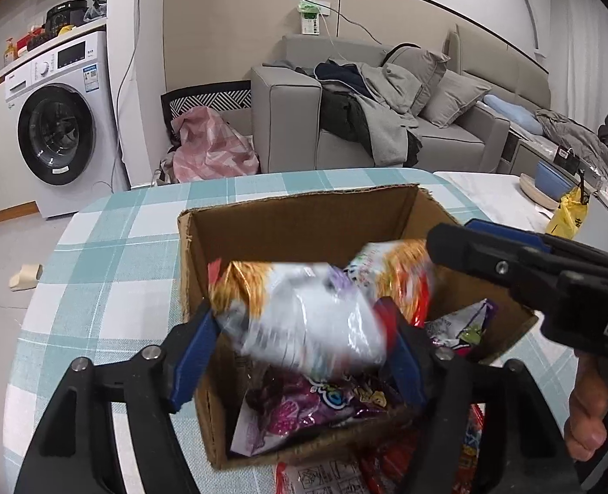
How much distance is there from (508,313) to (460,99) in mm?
1524

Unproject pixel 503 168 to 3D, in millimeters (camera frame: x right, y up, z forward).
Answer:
(1272, 469, 1300)

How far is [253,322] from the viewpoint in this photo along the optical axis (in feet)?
0.33

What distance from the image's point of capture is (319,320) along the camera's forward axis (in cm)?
10.3

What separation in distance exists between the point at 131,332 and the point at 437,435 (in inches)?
10.46

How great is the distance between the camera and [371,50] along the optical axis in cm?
130.8

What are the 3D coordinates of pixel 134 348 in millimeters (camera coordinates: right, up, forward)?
(-159, -99, 204)

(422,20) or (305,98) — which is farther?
(422,20)

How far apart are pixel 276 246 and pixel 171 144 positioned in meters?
1.61

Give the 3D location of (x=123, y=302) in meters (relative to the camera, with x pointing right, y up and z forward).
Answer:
(-0.194, -0.063, 0.239)

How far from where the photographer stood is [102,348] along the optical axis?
0.640 ft

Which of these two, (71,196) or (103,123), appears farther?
(71,196)

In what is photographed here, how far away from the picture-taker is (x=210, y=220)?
0.628ft

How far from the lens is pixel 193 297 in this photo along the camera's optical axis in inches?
5.78

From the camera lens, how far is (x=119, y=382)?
0.198 feet

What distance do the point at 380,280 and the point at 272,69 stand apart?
55.12 inches

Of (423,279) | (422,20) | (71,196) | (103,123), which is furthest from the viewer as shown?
(422,20)

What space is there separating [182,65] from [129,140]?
658 mm

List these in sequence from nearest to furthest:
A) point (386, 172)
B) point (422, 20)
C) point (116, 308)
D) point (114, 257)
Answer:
point (116, 308)
point (114, 257)
point (386, 172)
point (422, 20)

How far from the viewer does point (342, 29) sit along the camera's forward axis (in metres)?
1.27

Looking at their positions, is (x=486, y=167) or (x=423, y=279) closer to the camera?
(x=423, y=279)

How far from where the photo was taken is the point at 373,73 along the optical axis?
110.6cm

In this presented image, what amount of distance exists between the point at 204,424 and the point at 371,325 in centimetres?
8.1
